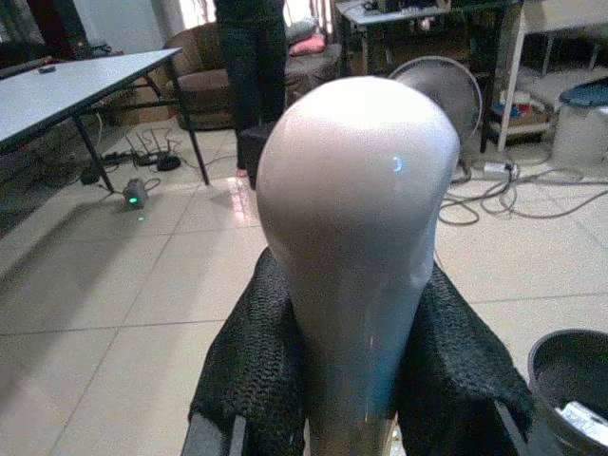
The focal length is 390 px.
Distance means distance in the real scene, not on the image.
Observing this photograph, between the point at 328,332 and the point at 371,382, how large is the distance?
1.4 cm

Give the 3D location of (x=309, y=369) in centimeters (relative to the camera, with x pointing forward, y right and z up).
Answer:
(6.6, 0.0, -2.4)

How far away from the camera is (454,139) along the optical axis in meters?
0.067

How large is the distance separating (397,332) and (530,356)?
79.6cm

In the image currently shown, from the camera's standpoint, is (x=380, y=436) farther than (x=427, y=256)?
Yes

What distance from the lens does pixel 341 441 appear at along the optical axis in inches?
3.06

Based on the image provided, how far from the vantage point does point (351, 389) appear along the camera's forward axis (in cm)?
6.5

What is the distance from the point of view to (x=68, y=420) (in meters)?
0.945

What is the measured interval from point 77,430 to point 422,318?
112.5cm

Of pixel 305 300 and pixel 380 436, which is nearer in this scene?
pixel 305 300

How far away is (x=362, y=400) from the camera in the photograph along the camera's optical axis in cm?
6.8

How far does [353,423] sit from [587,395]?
961 millimetres

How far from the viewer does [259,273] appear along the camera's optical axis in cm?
7.2

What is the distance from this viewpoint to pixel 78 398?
989mm

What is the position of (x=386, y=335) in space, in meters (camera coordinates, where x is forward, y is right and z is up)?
(0.059, 0.012, -0.016)

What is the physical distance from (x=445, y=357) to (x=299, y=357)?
2.3cm

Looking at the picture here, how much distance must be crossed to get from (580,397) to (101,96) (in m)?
1.367

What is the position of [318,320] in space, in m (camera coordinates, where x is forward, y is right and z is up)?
(0.058, 0.002, -0.014)

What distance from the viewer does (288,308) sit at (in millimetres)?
65

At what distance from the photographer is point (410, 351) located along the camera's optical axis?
0.226 ft
